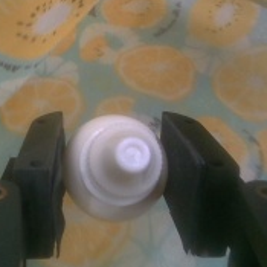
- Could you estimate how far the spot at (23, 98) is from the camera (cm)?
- I'd estimate 18.5 cm.
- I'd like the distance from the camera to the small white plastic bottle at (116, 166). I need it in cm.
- 8.3 cm or so.
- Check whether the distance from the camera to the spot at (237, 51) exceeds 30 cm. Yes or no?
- no
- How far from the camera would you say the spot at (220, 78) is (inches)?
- 8.2 in, roughly.
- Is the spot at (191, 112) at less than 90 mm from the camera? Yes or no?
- no
